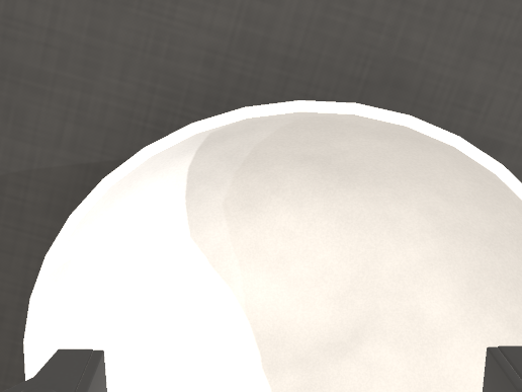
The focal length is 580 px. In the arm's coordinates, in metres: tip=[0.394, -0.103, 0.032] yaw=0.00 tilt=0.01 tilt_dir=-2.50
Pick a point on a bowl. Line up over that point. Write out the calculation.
Bowl: at (309, 260)
Going straight down, the gripper lands at: (275, 220)
Error right in the picture ≈ 0.013 m
Error up in the picture ≈ -0.016 m
Picture right, in the arm's axes = (cos(yaw), sin(yaw)) = (cos(0.00), sin(0.00)) = (1.000, 0.000)
Picture up, in the arm's axes = (-sin(yaw), cos(yaw)) = (0.000, 1.000)
Move = error right × picture right + error up × picture up = 0.013 × (1.000, 0.000) + (-0.016) × (0.000, 1.000) = (0.013, -0.016) m
New position = tip + move = (0.394, -0.103) + (0.013, -0.016) = (0.407, -0.119) m
Distance to move = √(0.013² + (-0.016)²) = 0.021 m
Lined up already (within 0.02 m)? 0.021 ≥ 0.02, so no
